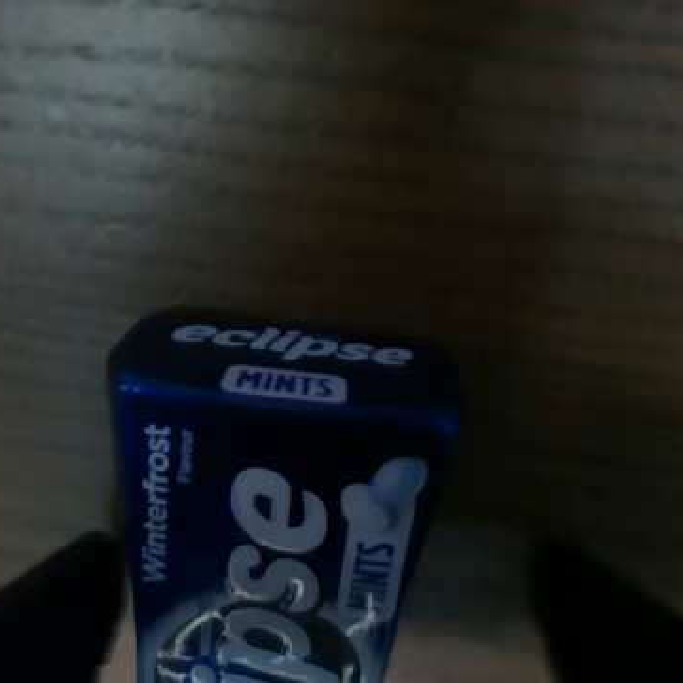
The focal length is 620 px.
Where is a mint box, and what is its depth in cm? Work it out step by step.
Location: (291, 473)
Endpoints: (120, 495), (439, 495)
Apparent size = 439 - 120 = 319 px
Real size: about 3.6 cm
Distance from the camera = focal length * real size / apparent size = 620 * 3.6 / 319 = 7.0 cm
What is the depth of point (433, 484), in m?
0.068
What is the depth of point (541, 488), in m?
0.090
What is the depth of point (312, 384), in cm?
6.8
